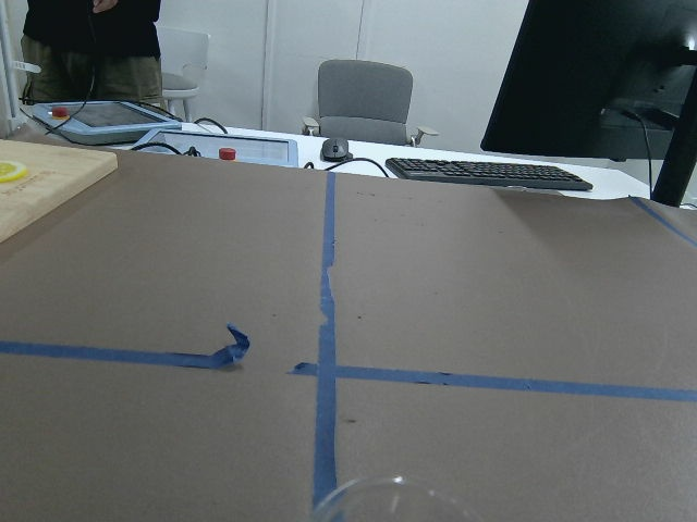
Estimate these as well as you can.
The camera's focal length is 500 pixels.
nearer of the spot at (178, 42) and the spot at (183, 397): spot at (183, 397)
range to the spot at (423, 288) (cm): 38.0
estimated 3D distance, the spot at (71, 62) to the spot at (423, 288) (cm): 150.2
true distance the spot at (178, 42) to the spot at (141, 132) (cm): 138.8
